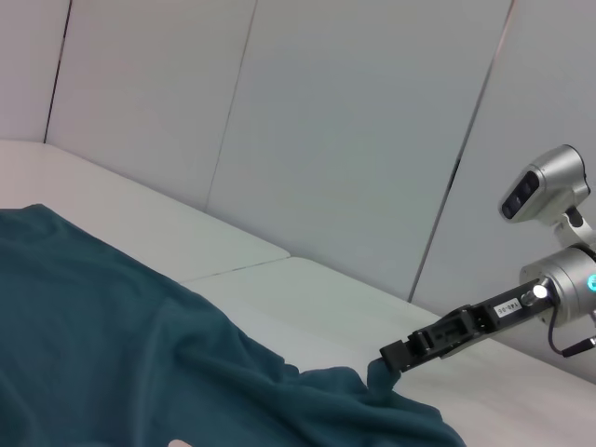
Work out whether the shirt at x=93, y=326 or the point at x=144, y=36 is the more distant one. The point at x=144, y=36, I'd say.
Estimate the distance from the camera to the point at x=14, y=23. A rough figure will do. The point at x=14, y=23 sits about 0.97 meters away.
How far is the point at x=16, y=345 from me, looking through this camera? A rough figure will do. Somewhere near 0.41 meters.
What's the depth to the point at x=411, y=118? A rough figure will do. Somewhere near 0.79 meters.
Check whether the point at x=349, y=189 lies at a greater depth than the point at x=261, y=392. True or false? True.
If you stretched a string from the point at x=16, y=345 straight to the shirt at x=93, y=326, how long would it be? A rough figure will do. It comes to 0.07 meters.
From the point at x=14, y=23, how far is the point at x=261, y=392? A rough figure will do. Approximately 0.85 meters.
